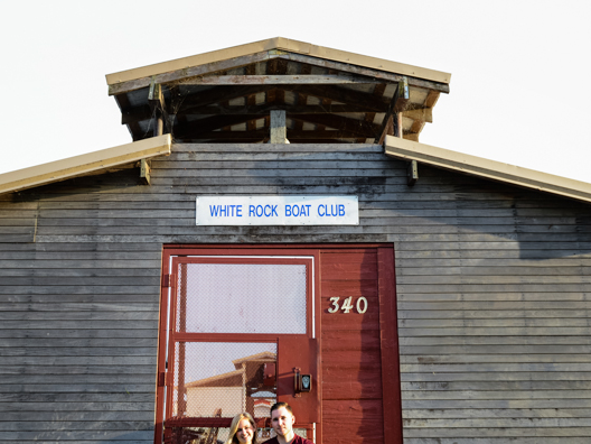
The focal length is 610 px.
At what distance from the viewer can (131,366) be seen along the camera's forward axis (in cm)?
626

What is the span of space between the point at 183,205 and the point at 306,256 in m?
1.49

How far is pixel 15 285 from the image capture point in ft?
21.3

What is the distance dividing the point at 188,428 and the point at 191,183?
269cm

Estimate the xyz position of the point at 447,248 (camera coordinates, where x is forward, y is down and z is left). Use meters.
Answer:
(6.85, 0.30, -1.70)

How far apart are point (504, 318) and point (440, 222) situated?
127cm

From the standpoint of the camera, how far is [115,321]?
6.40m

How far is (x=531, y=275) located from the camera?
6.82m

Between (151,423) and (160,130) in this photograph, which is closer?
(151,423)

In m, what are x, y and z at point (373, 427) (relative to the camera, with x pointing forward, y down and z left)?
(6.31, 2.17, -0.82)

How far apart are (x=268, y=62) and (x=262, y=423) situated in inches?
164

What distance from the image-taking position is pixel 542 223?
275 inches

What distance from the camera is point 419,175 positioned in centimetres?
707

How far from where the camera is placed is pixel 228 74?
7.39 meters

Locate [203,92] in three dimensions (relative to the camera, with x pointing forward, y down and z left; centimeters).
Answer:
(760, -159, 115)

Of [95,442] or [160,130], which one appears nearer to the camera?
[95,442]

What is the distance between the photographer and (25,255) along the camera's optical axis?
6583 mm

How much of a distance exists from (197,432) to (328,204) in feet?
9.32

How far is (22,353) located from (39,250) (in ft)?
3.72

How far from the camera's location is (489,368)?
6495mm
